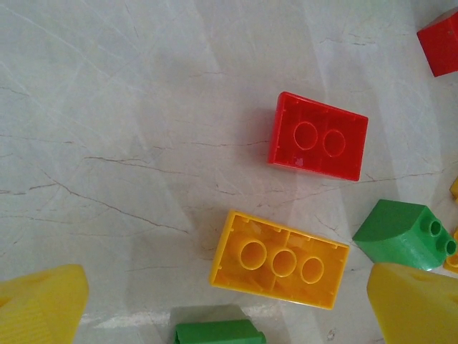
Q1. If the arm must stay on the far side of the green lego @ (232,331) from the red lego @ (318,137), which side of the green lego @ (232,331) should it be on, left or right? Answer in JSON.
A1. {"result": "left"}

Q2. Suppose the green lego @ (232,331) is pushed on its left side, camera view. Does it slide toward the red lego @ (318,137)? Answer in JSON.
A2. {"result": "yes"}

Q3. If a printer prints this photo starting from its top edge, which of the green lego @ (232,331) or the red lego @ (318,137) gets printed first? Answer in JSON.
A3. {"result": "the red lego"}

